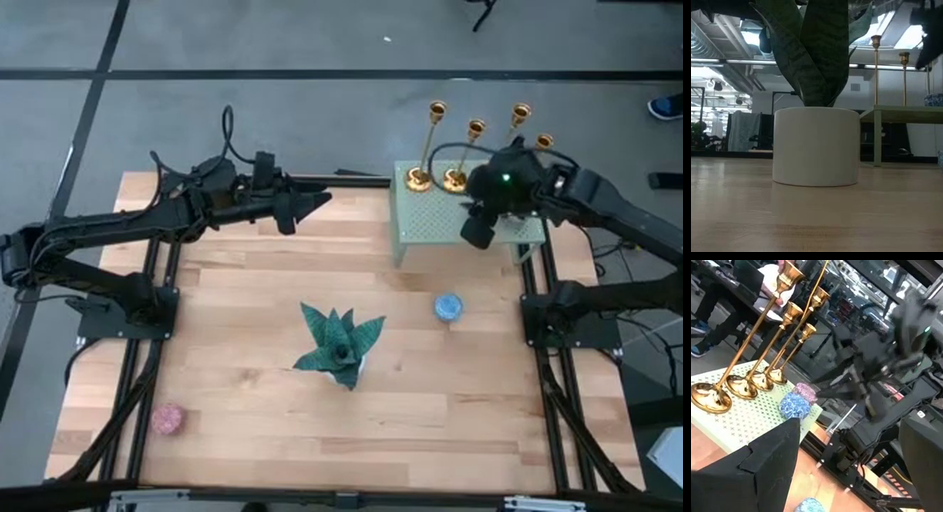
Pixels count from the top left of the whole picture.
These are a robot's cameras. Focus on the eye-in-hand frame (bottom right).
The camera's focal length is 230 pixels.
<question>What left-right shift would put the TCP in line with the mauve-grey candle at (805, 390)? (in centimetres)</question>
<answer>6.6 centimetres left</answer>
<question>What left-right shift would put the TCP in line with the blue candle at (792, 404)? (in centimetres)</question>
<answer>8.4 centimetres left</answer>
<question>how far is the mauve-grey candle at (805, 390) in front of gripper along the direction its pointing
(in centimetres)</question>
<answer>41.0 centimetres</answer>
<question>What depth does the camera see the blue candle at (792, 404) at? (in centimetres)</question>
<answer>46.4 centimetres</answer>
